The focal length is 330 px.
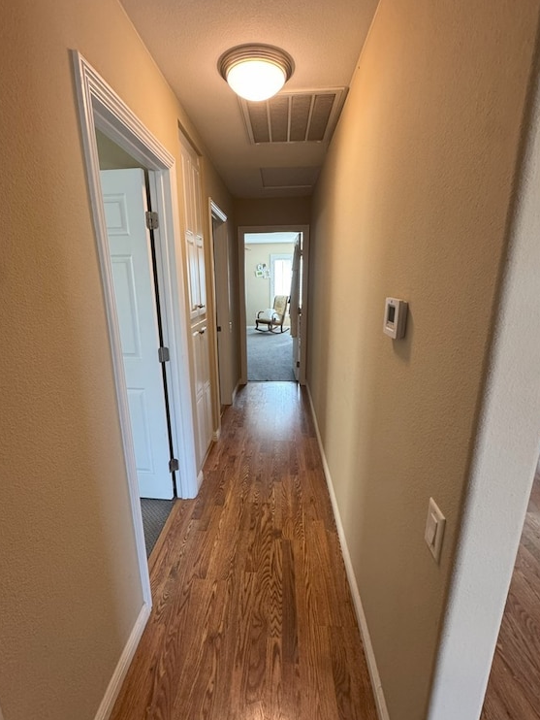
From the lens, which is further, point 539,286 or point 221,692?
point 221,692

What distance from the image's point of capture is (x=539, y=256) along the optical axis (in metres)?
0.54

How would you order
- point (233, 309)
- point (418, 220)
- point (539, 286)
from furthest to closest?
1. point (233, 309)
2. point (418, 220)
3. point (539, 286)

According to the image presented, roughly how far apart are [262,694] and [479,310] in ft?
4.98

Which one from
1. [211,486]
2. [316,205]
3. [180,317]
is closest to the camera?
[180,317]

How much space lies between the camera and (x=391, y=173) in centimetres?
114

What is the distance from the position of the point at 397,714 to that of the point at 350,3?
2.39 metres

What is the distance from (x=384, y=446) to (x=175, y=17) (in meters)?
1.80

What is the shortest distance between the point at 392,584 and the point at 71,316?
1302mm

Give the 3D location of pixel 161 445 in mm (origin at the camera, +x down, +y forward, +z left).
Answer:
(567, 2140, 717)

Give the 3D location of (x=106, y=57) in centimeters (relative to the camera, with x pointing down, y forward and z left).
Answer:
(-105, 115, 57)

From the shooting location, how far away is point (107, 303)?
3.77 feet

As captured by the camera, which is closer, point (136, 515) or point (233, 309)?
point (136, 515)

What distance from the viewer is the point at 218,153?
107 inches

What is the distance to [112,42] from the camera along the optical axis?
1.19 meters

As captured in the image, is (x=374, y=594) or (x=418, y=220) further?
(x=374, y=594)

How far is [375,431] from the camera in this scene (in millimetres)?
1297

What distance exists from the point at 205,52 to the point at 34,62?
962mm

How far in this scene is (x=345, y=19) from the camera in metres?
1.33

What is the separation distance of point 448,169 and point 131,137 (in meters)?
1.24

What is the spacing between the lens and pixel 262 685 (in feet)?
4.05

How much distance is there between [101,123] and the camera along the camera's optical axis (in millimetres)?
1228

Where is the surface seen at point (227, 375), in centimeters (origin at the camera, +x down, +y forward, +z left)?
(18, 389, 51)
